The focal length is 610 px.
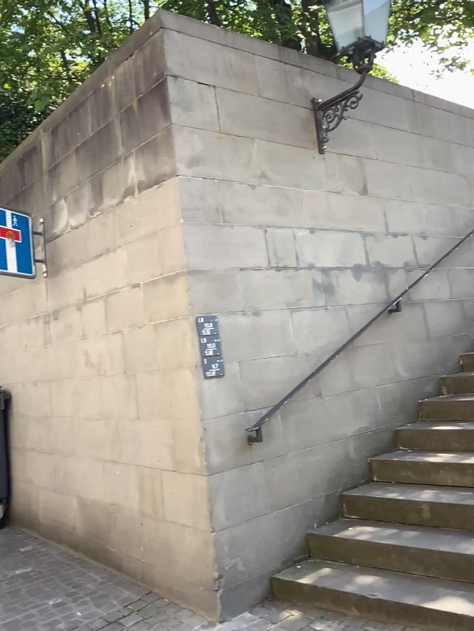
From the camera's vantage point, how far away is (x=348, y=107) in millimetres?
4632

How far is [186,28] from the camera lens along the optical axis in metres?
3.72

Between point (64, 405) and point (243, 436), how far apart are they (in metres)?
1.83

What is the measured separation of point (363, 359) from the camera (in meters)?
4.31

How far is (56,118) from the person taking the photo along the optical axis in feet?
15.8

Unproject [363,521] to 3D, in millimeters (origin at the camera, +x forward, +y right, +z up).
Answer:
(3754, 773, -1267)

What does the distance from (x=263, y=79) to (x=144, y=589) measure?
134 inches

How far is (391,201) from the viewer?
15.9ft

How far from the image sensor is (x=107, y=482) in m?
4.18

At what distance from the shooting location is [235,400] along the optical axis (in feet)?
11.6

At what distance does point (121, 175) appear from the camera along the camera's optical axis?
3.97 m

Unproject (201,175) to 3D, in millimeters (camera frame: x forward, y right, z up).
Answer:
(3625, -215, 842)

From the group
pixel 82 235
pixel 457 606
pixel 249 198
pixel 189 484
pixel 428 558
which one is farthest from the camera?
pixel 82 235

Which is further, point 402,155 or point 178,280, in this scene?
point 402,155

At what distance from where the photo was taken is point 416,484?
3.83 meters

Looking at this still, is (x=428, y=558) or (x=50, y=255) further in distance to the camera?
(x=50, y=255)

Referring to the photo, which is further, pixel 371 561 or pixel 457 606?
pixel 371 561

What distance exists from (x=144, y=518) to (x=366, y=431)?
160cm

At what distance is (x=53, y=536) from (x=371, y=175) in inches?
152

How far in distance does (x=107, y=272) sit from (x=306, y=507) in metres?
2.01

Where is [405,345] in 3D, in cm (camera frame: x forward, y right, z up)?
(465, 129, -23)

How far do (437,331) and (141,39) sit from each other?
313cm

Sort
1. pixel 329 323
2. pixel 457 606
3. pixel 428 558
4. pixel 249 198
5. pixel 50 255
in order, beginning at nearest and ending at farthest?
pixel 457 606, pixel 428 558, pixel 249 198, pixel 329 323, pixel 50 255
